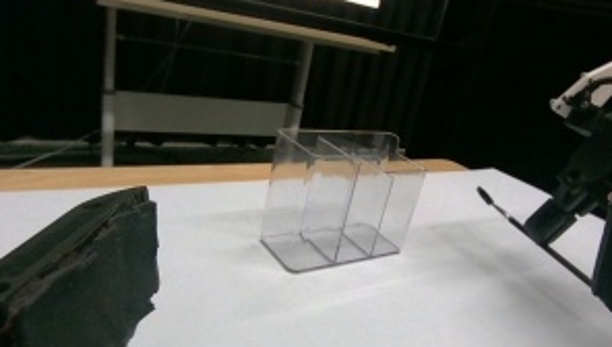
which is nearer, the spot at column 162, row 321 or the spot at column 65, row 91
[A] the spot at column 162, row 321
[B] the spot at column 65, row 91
A
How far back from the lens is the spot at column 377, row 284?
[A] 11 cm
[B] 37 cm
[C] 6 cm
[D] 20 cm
B
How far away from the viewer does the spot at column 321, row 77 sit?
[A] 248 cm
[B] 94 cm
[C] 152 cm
A
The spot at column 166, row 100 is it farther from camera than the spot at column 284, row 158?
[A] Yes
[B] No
A
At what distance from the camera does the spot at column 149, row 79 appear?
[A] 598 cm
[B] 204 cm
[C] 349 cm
B
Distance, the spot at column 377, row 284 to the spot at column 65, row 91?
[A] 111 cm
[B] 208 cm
B
